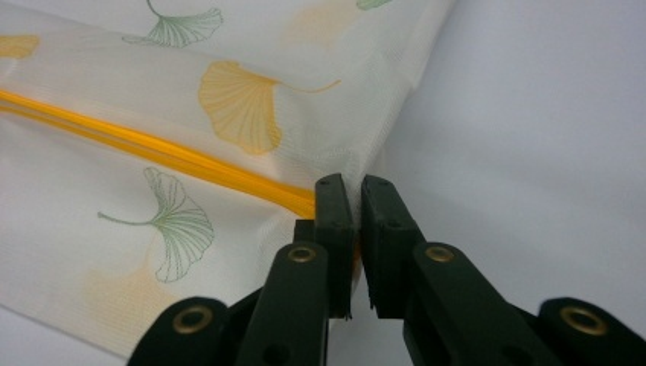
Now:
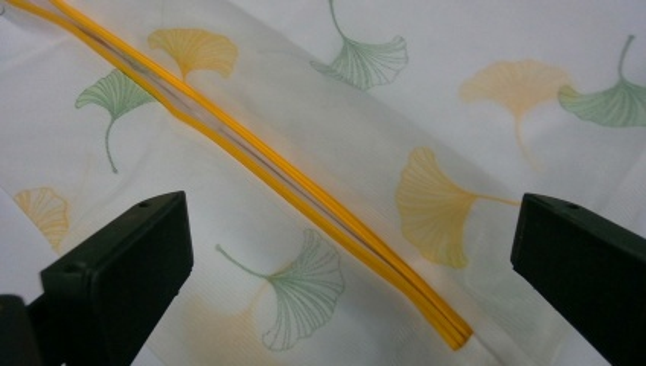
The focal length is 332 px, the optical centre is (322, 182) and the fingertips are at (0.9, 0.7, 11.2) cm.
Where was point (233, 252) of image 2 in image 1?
[114, 213]
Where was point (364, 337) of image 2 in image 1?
[243, 244]
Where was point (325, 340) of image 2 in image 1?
[213, 255]
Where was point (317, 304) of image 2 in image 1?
[199, 228]
